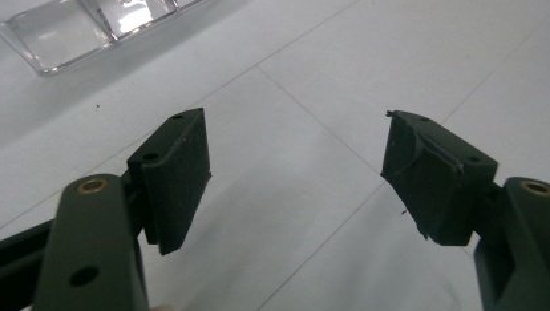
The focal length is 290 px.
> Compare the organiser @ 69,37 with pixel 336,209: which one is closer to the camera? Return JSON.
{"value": "pixel 336,209"}
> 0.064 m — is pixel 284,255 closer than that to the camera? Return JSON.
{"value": false}
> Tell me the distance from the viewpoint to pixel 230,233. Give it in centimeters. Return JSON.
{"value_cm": 12.0}
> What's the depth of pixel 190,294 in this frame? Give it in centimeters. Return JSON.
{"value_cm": 10.9}
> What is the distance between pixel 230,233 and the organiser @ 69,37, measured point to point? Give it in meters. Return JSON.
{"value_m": 0.151}
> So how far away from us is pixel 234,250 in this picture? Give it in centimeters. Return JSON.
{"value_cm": 11.7}
